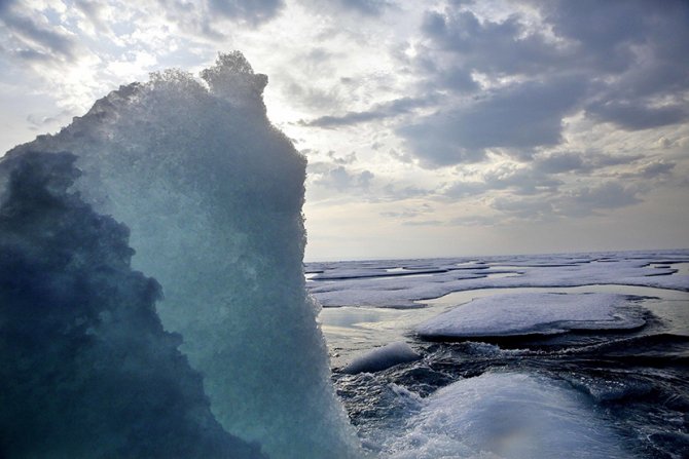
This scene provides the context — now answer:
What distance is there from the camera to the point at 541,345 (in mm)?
9367

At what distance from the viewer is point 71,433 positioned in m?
2.55

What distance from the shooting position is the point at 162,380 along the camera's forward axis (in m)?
2.77

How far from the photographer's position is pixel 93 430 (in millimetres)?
2580

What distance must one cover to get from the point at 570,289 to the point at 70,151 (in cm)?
2322

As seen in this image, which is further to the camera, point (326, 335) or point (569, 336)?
point (326, 335)

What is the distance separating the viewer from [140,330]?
2799 millimetres

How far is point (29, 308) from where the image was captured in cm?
253

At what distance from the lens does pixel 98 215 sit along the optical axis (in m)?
2.86

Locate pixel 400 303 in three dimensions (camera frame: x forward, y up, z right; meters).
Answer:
(18.30, -3.46, 2.62)

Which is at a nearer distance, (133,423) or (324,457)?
(133,423)

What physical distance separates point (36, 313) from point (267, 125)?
8.04ft

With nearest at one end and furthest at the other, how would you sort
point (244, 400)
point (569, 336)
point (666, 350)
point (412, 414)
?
point (244, 400) < point (412, 414) < point (666, 350) < point (569, 336)

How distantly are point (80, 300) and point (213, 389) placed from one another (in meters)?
1.16

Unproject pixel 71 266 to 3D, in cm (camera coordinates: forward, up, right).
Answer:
(272, -26, -190)

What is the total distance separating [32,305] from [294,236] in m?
2.06

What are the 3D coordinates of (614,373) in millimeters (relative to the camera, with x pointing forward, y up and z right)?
(7113, -2618, 4909)

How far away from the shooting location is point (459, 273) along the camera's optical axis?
39.2m

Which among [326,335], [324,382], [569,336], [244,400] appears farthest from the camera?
[326,335]

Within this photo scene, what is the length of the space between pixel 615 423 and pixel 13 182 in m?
6.88

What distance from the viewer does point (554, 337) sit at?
1016 cm

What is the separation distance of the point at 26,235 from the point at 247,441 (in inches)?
85.1

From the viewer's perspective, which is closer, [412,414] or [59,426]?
[59,426]
